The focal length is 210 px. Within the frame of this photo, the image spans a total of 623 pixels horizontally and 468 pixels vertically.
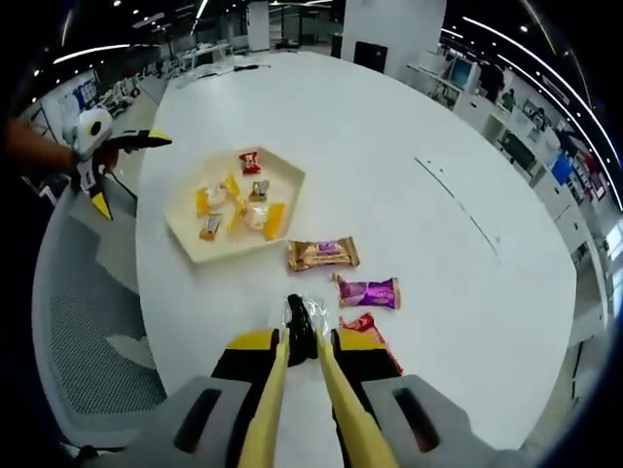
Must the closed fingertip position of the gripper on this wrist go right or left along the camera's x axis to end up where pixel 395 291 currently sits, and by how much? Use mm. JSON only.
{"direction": "right", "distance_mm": 94}

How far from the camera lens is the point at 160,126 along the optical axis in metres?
0.478

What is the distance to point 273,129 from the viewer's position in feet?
1.384

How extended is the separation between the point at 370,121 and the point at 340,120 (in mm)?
87

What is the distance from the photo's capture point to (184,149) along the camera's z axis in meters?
0.387

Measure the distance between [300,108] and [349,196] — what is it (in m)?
0.346

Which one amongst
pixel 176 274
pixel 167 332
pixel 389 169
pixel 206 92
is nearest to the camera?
pixel 167 332

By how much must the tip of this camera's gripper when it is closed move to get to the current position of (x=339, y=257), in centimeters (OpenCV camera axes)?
(2.6, -3.1, 11.6)

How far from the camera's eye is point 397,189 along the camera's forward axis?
333 mm

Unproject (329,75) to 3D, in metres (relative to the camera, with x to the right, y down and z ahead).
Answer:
(0.098, -0.741, 0.724)

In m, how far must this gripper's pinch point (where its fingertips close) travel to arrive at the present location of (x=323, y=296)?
0.108

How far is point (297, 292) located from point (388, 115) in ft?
1.869

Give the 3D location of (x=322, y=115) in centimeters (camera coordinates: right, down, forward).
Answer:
(3.8, -31.8, 46.8)

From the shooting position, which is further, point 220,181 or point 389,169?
point 389,169

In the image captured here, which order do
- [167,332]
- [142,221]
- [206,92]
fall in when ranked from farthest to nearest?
[206,92] > [142,221] > [167,332]

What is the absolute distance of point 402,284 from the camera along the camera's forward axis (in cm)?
24.5

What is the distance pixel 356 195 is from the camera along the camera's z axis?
1.050 ft

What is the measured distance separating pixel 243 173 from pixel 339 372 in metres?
0.329

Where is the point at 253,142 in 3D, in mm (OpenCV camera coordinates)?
(-115, -199, 391)

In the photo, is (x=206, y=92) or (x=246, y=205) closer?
(x=246, y=205)

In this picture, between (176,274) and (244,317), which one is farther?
(176,274)

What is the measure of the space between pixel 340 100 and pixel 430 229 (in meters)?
0.492

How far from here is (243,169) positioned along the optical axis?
12.83 inches

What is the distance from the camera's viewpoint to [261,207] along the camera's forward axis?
266mm

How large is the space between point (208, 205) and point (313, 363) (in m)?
0.255

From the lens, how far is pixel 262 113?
46.8 cm

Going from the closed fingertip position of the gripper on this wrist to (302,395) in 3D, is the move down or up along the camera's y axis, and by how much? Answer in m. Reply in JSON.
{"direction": "down", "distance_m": 0.114}
